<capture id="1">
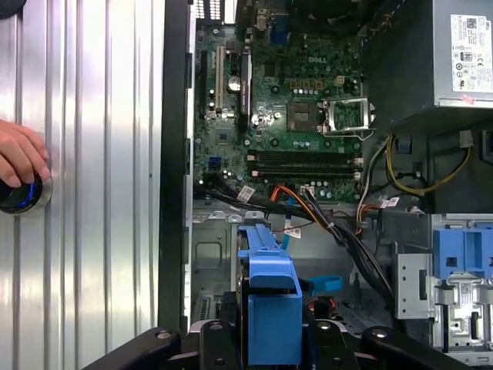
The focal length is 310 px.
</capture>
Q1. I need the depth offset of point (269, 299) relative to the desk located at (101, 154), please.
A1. approx. -12.1 inches

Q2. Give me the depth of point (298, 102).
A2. approx. 16.8 inches

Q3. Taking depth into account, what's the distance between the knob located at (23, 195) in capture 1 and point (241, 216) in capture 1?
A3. approx. 11.5 inches

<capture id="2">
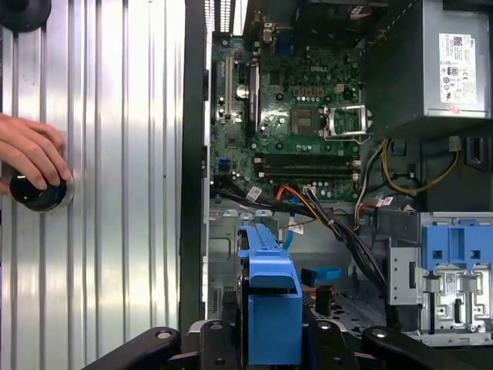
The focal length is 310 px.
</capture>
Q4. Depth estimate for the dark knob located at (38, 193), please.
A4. approx. 15.6 inches

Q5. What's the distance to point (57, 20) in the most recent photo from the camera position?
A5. approx. 18.1 inches

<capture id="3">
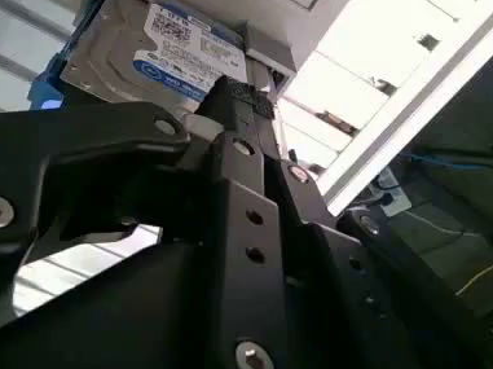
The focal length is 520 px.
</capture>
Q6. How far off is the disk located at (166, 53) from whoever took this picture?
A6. approx. 9.2 inches

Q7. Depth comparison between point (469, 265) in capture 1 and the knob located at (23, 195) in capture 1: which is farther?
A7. the knob located at (23, 195) in capture 1

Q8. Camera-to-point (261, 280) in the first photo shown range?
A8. approx. 4.7 inches

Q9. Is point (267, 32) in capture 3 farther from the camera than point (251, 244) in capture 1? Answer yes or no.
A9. yes

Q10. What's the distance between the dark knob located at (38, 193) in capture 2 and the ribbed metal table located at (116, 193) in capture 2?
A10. approx. 3.9 inches

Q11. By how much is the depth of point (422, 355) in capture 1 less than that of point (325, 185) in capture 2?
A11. 14.0 inches

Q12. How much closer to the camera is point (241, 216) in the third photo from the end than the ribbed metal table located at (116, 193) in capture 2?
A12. 7.2 inches

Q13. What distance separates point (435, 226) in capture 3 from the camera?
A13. approx. 61.6 inches

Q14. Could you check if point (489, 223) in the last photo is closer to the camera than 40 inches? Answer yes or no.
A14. no

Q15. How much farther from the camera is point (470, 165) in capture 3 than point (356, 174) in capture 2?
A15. 35.8 inches

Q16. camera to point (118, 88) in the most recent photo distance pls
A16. approx. 7.4 inches

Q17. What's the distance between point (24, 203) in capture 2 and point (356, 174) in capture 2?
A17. approx. 18.3 inches

